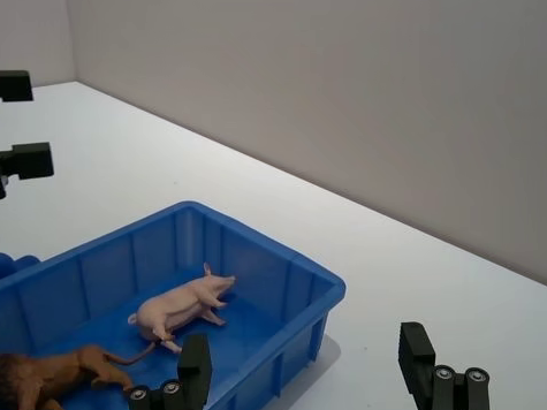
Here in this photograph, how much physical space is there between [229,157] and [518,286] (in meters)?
0.416

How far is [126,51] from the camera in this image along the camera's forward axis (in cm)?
78.8

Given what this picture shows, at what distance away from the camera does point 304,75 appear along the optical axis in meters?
0.585

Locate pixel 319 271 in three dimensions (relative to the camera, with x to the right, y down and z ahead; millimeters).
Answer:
(36, 51, 349)

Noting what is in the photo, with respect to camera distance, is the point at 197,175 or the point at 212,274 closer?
the point at 212,274

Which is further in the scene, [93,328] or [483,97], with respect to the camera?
[483,97]

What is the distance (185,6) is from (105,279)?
456 millimetres

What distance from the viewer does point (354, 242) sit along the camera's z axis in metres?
0.517

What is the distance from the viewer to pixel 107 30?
0.800 metres

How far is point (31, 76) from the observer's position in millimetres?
839

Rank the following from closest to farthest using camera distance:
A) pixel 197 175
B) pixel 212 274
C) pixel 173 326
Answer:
1. pixel 173 326
2. pixel 212 274
3. pixel 197 175

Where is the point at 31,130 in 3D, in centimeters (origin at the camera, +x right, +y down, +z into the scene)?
(-35.6, -10.9, 68.4)

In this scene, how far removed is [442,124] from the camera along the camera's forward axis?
1.630 ft

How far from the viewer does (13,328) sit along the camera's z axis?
0.317m

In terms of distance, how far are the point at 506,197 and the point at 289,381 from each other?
31.0cm

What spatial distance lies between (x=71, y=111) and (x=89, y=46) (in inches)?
6.19

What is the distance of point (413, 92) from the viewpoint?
1.659 ft

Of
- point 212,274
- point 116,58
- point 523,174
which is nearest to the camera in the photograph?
point 212,274

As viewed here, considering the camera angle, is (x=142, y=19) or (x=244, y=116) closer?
(x=244, y=116)

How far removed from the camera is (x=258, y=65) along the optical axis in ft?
2.044

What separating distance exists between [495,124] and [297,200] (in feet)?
0.808

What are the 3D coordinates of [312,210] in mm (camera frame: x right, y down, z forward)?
(50, 7, 569)

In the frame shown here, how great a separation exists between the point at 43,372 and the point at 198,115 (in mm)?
506
